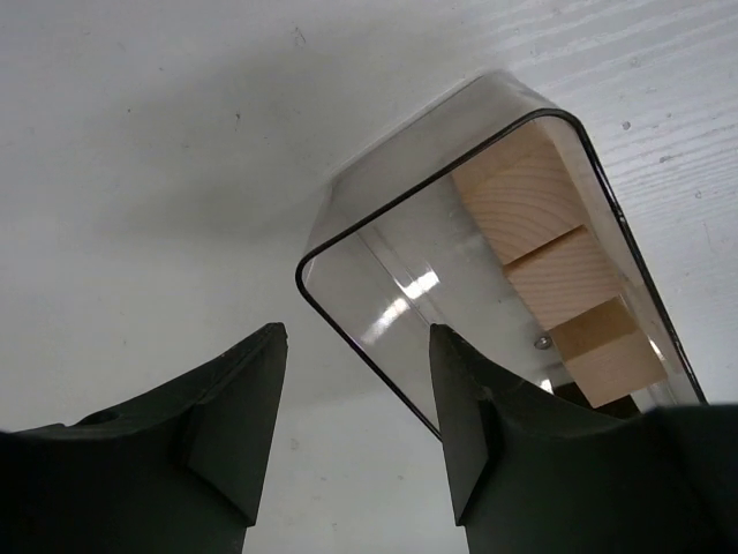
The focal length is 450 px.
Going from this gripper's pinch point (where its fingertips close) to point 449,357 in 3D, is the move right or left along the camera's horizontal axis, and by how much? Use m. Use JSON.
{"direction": "right", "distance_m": 0.025}

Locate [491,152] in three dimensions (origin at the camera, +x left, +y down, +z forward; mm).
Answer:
(-34, -37, 128)

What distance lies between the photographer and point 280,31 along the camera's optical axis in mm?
140

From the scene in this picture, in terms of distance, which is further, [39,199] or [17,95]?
[39,199]

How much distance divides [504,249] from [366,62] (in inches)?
2.93

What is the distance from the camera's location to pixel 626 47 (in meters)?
0.137

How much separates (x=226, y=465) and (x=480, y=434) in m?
0.051

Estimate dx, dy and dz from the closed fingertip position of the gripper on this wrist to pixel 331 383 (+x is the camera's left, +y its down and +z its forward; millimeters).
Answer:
(14, 33, 72)

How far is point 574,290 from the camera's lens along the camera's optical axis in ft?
0.494

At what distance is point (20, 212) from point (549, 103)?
0.660 feet

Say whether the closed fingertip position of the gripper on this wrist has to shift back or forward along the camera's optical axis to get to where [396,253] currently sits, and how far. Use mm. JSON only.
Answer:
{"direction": "forward", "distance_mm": 31}

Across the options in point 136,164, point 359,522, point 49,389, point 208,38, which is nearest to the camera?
point 208,38

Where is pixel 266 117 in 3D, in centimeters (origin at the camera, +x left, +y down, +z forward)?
(3.6, -5.7, 15.4)

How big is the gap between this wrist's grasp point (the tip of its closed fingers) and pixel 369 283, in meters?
0.042

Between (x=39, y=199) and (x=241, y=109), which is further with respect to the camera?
(x=39, y=199)

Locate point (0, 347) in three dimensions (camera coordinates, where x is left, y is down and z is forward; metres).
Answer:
(0.183, 0.032, 0.219)

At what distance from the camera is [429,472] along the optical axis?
257mm

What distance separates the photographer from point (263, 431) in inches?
4.73

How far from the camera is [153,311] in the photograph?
0.663 feet

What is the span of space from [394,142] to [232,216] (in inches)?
2.74

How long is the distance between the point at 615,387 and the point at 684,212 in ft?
0.229

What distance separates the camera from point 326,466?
0.847ft

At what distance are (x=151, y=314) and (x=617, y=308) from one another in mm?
193

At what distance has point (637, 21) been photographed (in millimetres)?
134

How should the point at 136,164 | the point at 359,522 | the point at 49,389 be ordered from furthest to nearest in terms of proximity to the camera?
the point at 359,522, the point at 49,389, the point at 136,164

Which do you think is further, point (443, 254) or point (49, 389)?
point (49, 389)

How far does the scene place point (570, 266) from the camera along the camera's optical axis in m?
0.145
